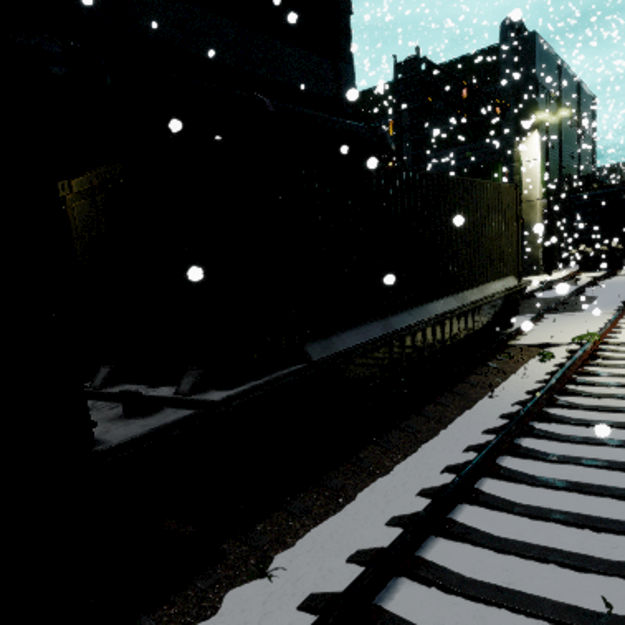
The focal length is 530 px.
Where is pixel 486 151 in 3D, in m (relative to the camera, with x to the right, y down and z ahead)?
(11.67, -10.57, 38.81)

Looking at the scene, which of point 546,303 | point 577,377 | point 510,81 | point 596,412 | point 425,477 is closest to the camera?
point 425,477

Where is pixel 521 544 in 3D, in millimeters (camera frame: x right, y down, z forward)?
(1870, 2108, 4675)

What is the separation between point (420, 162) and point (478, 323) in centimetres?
833

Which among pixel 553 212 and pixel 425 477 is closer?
pixel 425 477

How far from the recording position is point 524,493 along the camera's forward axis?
5795 mm

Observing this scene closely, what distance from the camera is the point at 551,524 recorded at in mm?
5070

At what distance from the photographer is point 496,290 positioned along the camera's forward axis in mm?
13434

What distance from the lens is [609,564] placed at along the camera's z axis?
428 centimetres

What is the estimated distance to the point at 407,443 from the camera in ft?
25.9

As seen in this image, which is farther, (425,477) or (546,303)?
(546,303)

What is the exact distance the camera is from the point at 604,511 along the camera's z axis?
5.26 meters

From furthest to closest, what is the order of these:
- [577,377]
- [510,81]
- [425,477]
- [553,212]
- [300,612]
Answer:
[553,212] → [510,81] → [577,377] → [425,477] → [300,612]

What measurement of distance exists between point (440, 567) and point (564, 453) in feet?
10.7

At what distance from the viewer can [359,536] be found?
518 cm

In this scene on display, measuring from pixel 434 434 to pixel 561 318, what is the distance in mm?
11405

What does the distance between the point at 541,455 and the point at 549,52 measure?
41.4 metres

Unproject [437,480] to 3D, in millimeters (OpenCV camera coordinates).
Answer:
(1496, 2059, 6313)

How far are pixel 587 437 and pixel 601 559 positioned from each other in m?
3.11

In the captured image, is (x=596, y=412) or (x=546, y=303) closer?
(x=596, y=412)

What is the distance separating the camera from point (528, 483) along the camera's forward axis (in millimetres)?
5953

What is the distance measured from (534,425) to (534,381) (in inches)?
112

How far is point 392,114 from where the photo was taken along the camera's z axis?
4215 centimetres
